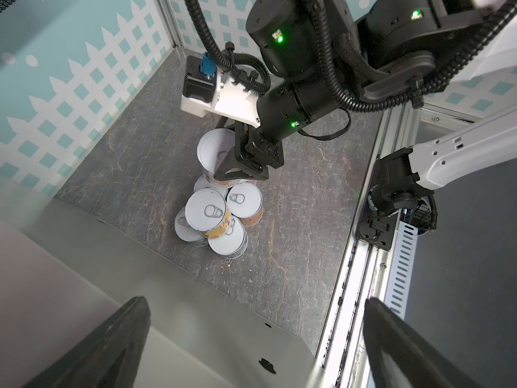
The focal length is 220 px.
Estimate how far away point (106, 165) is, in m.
0.585
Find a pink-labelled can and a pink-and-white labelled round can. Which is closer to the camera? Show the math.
Pink-labelled can: pixel (215, 144), depth ≈ 34.2 cm
Pink-and-white labelled round can: pixel (228, 245), depth ≈ 42.3 cm
Compare the depths: 34.2 < 42.3
Closer to the camera: pink-labelled can
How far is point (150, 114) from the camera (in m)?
0.645
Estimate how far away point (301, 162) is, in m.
0.551
